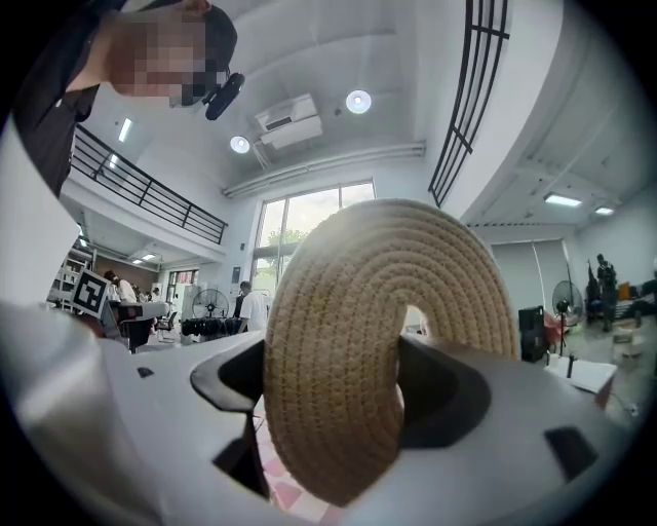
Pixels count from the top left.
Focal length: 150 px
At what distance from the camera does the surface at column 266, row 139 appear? The estimated depth of the surface at column 266, row 139 from the camera is 3.20m.
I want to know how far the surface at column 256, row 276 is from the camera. Seen from the camera, the surface at column 256, row 276 lies at a depth of 4.06m.
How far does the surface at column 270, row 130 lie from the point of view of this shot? The surface at column 270, row 130 has a depth from the camera of 3.03m.
